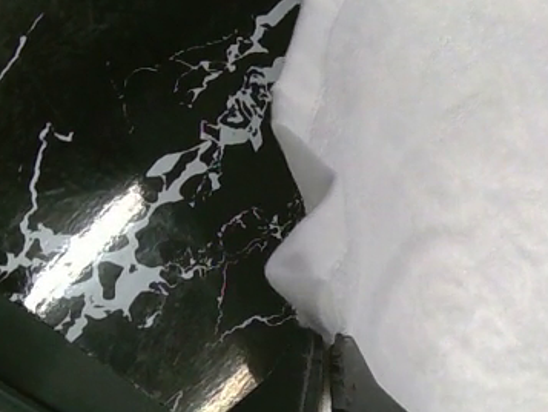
<question>The point at 5,314 nearer to the lens than the point at 547,342?
[a] Yes
[b] No</question>
<answer>a</answer>
<question>distance from the point at 211,129 to the point at 493,177?
[a] 5.5 cm
[b] 9.2 cm
[c] 26.1 cm
[d] 15.5 cm</question>
<answer>d</answer>
<question>What's the camera's distance to the point at 206,214?
[a] 268.2 cm
[b] 58.7 cm
[c] 27.5 cm
[d] 125.5 cm</question>
<answer>c</answer>
